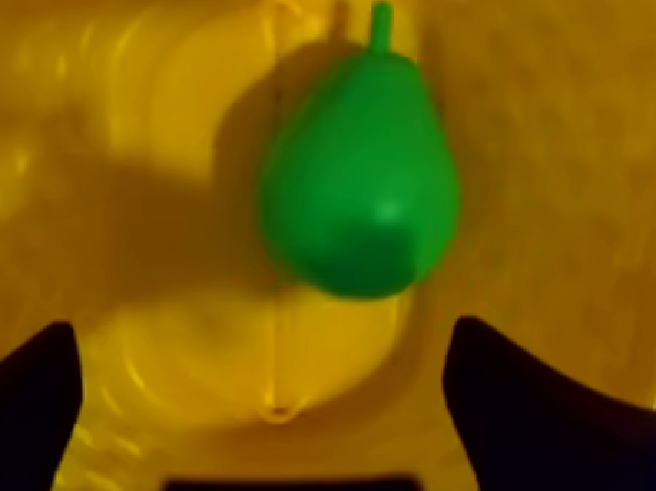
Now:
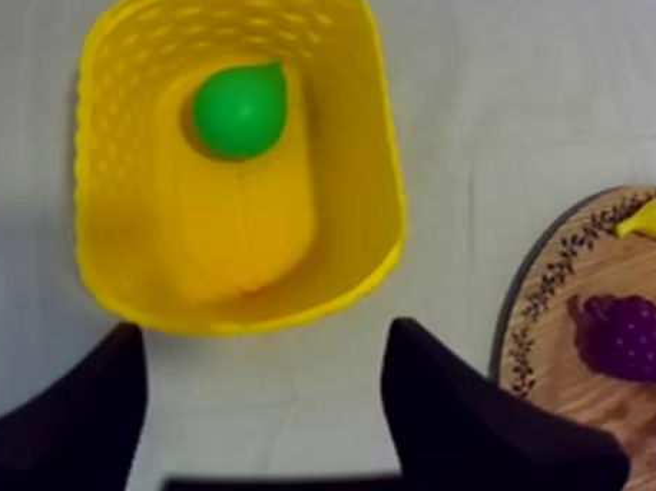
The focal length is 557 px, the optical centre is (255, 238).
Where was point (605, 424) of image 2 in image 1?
out of view
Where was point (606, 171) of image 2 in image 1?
out of view
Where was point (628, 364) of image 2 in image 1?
out of view
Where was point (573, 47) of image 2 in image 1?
out of view
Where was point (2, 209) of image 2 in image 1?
out of view
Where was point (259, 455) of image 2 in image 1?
out of view
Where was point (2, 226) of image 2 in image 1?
out of view
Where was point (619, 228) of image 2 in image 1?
out of view
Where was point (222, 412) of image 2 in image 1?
out of view
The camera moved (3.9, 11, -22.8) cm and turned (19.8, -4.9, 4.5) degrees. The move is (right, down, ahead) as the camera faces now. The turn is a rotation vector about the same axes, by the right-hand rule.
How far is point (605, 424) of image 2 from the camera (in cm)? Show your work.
In image 1: out of view, so can't triangulate
Depth ≈ 38.5 cm
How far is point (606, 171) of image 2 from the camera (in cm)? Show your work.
In image 1: out of view, so can't triangulate
Depth ≈ 41.8 cm
